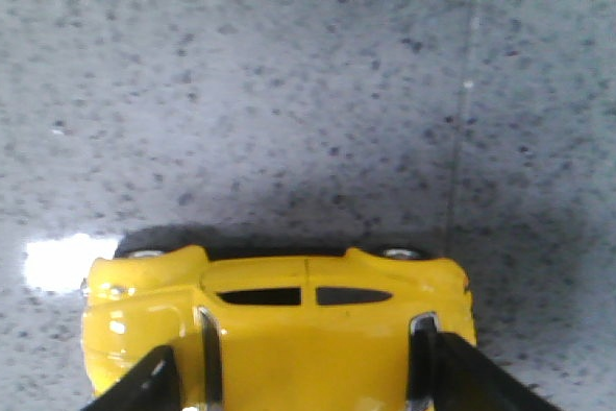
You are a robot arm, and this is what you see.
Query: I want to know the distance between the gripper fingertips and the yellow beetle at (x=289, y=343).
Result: 0.012 m
